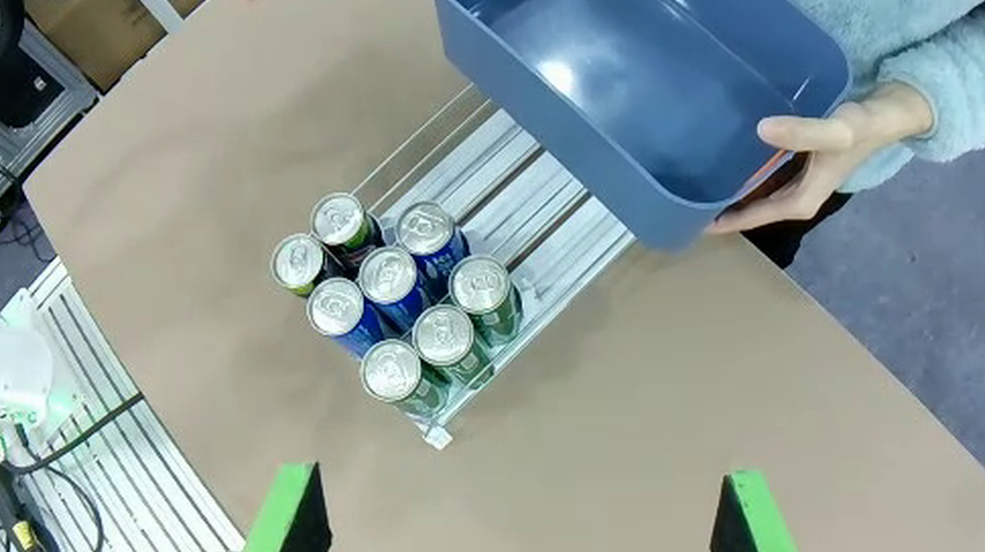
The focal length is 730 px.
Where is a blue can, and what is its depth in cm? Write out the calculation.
Pixel: (340, 313)
Endpoints: (325, 334), (366, 301)
Apparent span = √((366 − 325)² + (334 − 301)²) = 53 px
Real span ≈ 4.6 cm
Distance = focal length × real span ÷ apparent span = 730 × 4.6 ÷ 53 = 63.4 cm
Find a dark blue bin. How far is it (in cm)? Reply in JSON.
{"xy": [628, 41], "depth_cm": 59.0}
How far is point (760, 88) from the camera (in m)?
0.567
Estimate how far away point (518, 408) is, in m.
0.720
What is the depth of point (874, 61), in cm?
55.1
